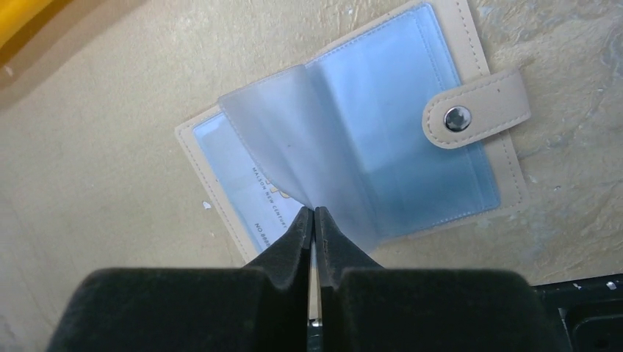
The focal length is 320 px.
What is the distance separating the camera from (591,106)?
127 millimetres

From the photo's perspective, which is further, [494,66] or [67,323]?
[494,66]

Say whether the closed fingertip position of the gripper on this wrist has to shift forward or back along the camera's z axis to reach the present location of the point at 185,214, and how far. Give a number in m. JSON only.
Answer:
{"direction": "forward", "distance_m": 0.061}

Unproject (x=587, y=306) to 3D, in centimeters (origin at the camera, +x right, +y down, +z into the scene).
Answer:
(13.1, 6.1, 15.3)

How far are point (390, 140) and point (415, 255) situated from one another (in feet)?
0.217

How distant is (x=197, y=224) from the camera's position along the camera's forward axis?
0.693ft

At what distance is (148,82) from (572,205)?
22.8cm

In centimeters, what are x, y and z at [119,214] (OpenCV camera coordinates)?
(-14.4, 2.4, 23.1)

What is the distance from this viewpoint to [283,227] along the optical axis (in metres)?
0.191

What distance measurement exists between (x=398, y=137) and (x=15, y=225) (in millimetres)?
331

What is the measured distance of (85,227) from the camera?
0.247 metres

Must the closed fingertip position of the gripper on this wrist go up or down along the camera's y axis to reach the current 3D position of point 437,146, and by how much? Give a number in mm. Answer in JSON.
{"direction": "up", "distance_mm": 32}

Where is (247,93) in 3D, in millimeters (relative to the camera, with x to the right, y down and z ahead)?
(-33, -42, 151)

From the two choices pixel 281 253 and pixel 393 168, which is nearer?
pixel 281 253

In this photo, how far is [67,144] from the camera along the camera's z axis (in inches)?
8.72

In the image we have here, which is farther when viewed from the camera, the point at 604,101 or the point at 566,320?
the point at 566,320

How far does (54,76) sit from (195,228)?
0.134 m

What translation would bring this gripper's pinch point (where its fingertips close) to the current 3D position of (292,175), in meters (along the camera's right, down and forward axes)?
(-0.010, -0.018, 0.006)

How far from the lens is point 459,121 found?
140mm

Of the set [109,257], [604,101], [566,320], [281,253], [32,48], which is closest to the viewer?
[281,253]

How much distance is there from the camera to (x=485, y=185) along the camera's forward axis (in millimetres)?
149

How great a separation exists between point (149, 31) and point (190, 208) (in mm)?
107

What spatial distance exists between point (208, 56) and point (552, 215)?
187 mm

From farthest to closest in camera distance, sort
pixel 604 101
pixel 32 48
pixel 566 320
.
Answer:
pixel 32 48 → pixel 566 320 → pixel 604 101

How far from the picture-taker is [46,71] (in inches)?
8.04

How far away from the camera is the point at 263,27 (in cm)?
15.5

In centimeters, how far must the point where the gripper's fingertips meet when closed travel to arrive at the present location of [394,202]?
4.2
